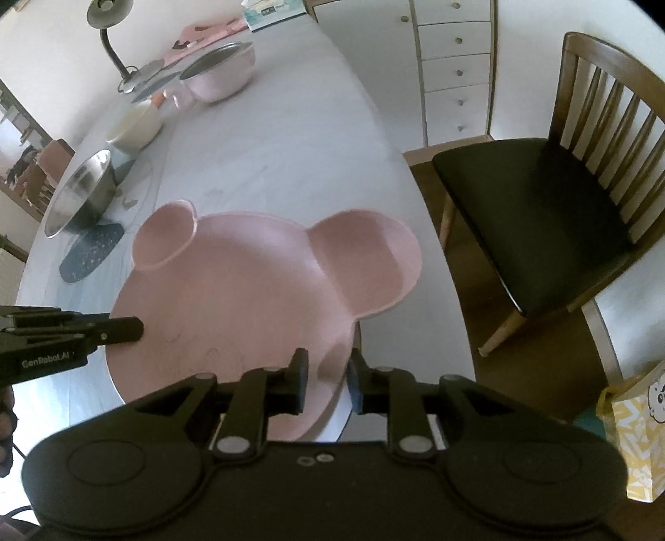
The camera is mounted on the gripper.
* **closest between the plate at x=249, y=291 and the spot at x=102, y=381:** plate at x=249, y=291
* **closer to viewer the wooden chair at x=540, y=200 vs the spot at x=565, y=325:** wooden chair at x=540, y=200
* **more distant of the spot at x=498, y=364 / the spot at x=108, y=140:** spot at x=498, y=364
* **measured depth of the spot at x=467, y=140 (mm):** 1142
